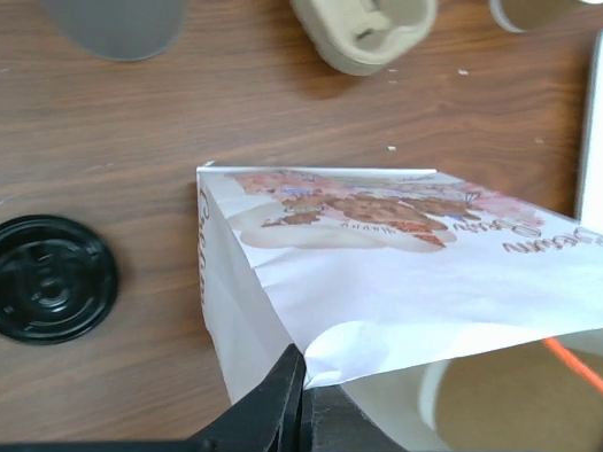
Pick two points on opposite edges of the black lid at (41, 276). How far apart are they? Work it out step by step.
Actual span ≈ 8.7 cm
Edge pixels: (41, 216), (41, 343)
Span in the image = 343 - 216 = 127 px
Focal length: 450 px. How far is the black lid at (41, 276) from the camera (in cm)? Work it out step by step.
Distance = focal length × actual span / span in the image = 450 × 8.7 / 127 = 30.8 cm
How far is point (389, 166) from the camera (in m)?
0.43
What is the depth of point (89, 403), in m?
0.35
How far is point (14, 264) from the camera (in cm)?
30.5
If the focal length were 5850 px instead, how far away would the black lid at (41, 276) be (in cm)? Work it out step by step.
Distance = focal length × actual span / span in the image = 5850 × 8.7 / 127 = 400.7 cm
